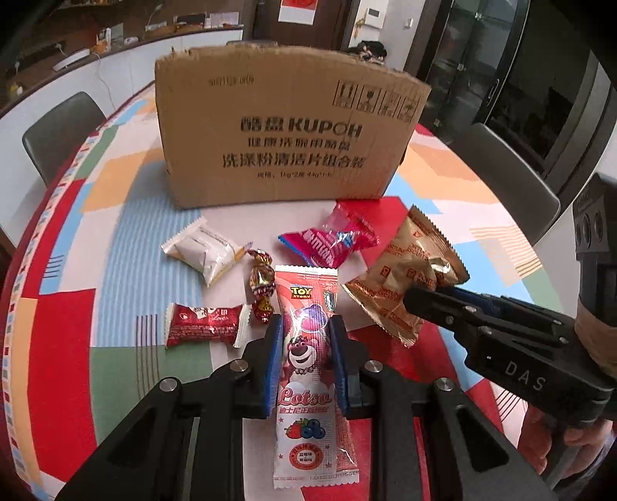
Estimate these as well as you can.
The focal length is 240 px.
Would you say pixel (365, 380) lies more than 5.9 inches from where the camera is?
No
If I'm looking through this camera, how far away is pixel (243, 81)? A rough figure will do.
About 13 centimeters
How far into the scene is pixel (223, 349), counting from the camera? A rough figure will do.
About 15 centimeters
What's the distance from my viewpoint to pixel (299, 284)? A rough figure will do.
About 13 centimeters
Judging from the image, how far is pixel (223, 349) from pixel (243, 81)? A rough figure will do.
About 19 centimeters
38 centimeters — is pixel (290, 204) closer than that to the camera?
Yes
